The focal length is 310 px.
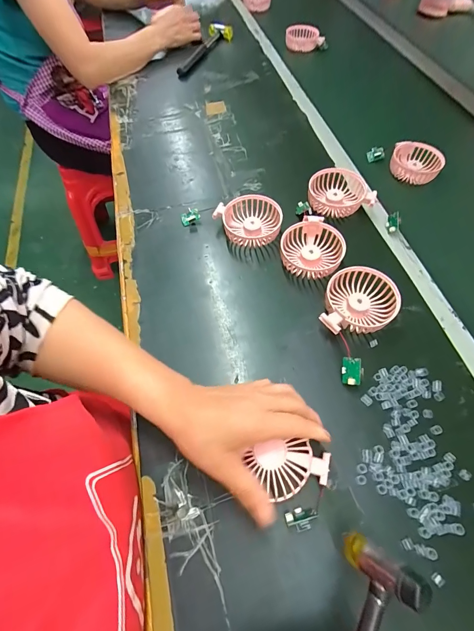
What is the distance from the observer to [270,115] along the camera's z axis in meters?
0.613

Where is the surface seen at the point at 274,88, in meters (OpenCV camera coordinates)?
(0.080, -0.486, 0.669)

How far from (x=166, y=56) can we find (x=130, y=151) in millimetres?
353

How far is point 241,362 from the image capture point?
39.4 cm

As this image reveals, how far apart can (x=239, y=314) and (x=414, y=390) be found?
9.13 inches

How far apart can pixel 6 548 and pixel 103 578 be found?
0.075 metres

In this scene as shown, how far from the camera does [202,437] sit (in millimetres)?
274

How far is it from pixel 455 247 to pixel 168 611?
792 mm

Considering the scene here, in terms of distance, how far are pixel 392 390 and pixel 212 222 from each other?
356 mm

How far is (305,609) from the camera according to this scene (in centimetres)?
28.1

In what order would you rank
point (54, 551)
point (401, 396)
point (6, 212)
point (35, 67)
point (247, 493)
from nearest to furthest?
point (54, 551) → point (247, 493) → point (401, 396) → point (35, 67) → point (6, 212)

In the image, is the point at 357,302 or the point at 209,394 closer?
the point at 209,394

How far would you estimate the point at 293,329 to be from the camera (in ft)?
1.358

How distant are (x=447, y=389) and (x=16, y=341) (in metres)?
0.453

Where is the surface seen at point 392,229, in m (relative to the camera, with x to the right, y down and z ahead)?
(0.239, -0.131, 0.479)

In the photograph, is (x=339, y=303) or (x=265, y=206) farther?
(x=265, y=206)

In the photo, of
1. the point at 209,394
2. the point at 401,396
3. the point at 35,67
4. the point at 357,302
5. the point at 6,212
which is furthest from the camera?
the point at 6,212

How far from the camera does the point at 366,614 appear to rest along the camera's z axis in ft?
0.765

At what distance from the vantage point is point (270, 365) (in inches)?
15.44

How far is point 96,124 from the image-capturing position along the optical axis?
813mm

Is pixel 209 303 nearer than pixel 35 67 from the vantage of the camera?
Yes

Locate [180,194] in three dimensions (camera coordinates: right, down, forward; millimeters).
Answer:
(-98, -208, 540)

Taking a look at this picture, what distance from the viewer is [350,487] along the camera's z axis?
32.2 centimetres
